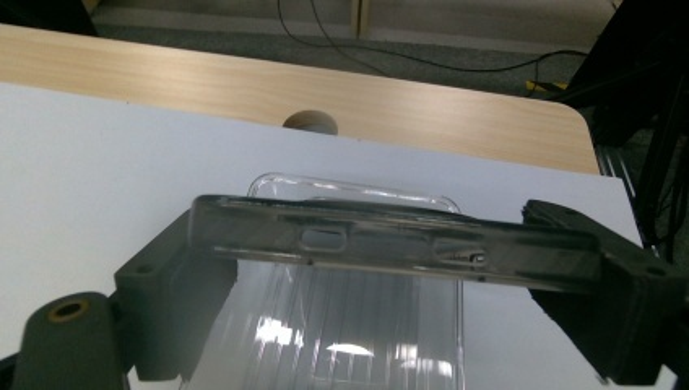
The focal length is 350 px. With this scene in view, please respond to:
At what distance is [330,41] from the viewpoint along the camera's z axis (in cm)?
148.0

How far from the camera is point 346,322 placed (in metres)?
0.206

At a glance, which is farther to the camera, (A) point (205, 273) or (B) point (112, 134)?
(B) point (112, 134)

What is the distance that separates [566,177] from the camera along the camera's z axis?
10.45 inches

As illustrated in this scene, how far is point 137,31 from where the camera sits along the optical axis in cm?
152.0

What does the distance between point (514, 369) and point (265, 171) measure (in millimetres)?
203

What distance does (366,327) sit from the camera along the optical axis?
205 millimetres

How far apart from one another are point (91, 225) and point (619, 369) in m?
0.282

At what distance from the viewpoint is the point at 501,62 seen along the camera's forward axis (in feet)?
4.682

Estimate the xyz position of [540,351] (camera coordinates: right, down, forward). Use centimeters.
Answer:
(11.3, 9.1, 20.1)

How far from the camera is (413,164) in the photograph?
27.0 cm

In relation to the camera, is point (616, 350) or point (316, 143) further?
point (316, 143)

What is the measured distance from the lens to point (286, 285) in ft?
0.711

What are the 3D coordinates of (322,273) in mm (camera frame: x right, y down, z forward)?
(-13, 50, 221)

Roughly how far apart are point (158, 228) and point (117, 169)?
0.214ft

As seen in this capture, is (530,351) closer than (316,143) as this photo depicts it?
Yes

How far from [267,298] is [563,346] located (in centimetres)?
17.5
